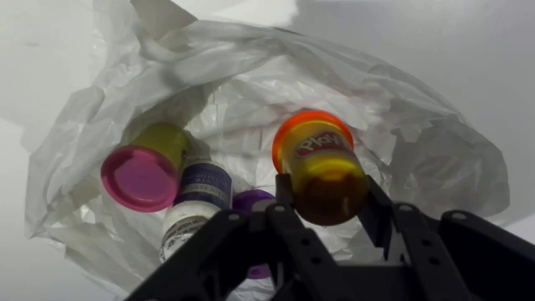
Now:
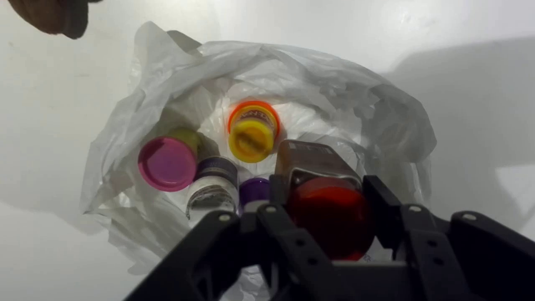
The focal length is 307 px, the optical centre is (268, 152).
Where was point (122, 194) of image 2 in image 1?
[84, 207]
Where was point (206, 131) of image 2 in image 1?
[195, 130]
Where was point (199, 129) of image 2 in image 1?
[186, 127]
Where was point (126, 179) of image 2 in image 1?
[91, 187]
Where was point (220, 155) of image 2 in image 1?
[212, 160]
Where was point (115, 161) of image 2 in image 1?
[62, 188]
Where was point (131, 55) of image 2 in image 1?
[95, 23]
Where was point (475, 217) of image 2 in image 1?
on the gripper
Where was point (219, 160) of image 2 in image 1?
[209, 170]
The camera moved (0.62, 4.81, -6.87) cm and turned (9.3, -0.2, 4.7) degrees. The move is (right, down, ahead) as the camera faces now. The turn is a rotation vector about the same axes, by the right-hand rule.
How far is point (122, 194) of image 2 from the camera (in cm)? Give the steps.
Match in image 1: (84, 207)
Lens distortion: small
Without the rotation = (84, 207) rotated by (-9.3, 0.2, -4.7) degrees = (84, 276)
Shift in y = 276 - 194 = 82 px
Pixels from centre = 276 - 152 = 124 px
Depth = (focal length * move down - pixels from centre * move ahead) / shift = (307 * 4.81 - 124 * (-6.87)) / 82 = (1476.67 - (-851.88)) / 82 = 2328.55 / 82 = 28.4 cm
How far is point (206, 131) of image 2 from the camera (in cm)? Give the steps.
Match in image 1: (195, 130)
Lens distortion: small
Without the rotation = (195, 130) rotated by (-9.3, 0.2, -4.7) degrees = (196, 186)
Shift in y = 186 - 131 = 55 px
Pixels from centre = 186 - 152 = 34 px
Depth = (focal length * move down - pixels from centre * move ahead) / shift = (307 * 4.81 - 34 * (-6.87)) / 55 = (1476.67 - (-233.58)) / 55 = 1710.25 / 55 = 31.1 cm
